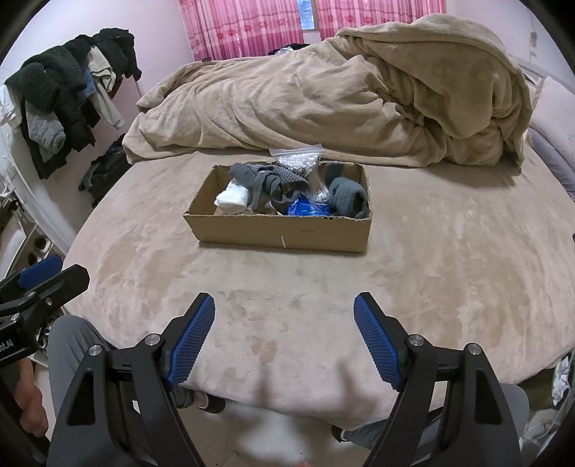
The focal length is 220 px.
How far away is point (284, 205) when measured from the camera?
0.967ft

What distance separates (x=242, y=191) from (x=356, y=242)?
171 mm

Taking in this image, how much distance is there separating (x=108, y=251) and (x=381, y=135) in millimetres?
611

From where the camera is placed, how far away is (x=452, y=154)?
0.388 m

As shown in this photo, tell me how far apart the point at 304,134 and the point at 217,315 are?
1.229 ft

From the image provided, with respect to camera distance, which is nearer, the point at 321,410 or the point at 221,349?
the point at 321,410

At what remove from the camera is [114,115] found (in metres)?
1.032

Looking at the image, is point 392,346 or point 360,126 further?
point 360,126

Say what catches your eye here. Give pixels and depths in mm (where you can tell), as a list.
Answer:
- blue packet (305, 208): 286 mm
- rack (64, 97)
- cardboard box (280, 234): 282 mm
- dark grey roll (346, 197): 262 mm
- bunched beige blanket (341, 100): 352 mm
- white sock roll (231, 199): 297 mm

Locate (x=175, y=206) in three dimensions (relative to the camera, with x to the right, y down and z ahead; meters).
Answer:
(-0.223, -0.060, 0.413)

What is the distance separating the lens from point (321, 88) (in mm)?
364

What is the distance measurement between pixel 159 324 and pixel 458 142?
2.260 feet

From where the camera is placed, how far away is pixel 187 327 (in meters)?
0.082

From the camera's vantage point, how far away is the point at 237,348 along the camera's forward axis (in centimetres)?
23.5

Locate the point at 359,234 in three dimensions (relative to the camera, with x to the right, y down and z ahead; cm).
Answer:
(9.1, -0.2, 25.7)

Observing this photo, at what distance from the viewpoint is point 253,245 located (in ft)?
1.040

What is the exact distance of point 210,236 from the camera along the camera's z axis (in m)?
0.318

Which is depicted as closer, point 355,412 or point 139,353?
point 139,353
